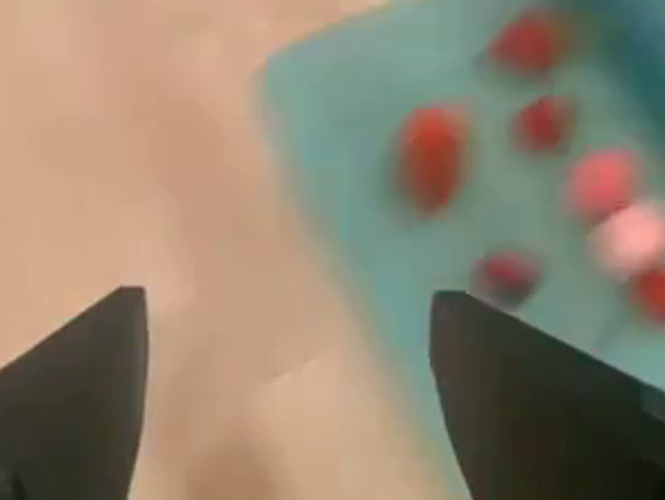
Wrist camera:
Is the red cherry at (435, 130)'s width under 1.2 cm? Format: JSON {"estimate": false}
